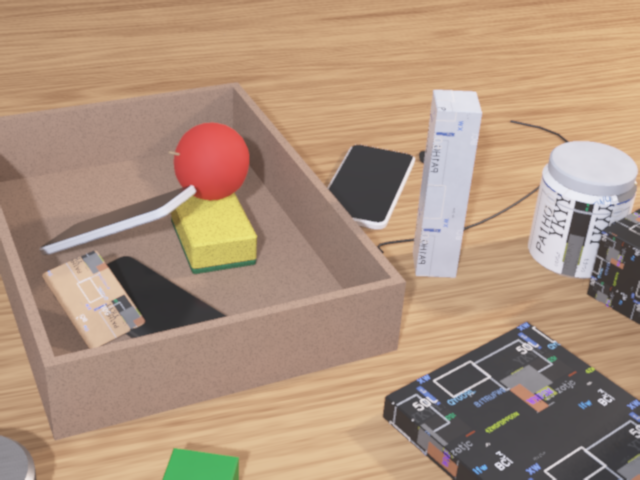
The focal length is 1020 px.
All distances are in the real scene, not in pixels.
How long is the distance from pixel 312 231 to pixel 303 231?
24 mm

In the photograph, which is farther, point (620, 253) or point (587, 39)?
point (587, 39)

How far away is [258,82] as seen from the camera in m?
1.324

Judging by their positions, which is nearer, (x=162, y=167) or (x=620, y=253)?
(x=620, y=253)

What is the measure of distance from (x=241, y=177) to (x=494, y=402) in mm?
334

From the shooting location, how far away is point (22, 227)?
40.05 inches

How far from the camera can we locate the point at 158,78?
131.8cm

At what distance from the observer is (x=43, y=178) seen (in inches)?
43.13

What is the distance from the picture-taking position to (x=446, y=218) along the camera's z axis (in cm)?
95.2

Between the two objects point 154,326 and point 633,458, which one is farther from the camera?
point 154,326

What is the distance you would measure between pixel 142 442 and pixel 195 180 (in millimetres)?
280

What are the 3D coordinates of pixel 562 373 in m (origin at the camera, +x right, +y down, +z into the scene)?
(0.201, 0.111, 0.848)

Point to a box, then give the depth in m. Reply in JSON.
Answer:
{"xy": [446, 182], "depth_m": 0.930}

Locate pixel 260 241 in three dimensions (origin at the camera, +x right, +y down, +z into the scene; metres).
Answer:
(-0.059, 0.002, 1.019)

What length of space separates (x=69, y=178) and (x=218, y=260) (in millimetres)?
234

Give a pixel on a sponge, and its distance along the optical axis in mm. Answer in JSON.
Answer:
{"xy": [214, 234], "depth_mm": 964}

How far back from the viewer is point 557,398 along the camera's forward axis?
822mm

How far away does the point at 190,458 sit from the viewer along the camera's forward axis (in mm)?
739

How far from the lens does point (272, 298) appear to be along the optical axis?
0.944m
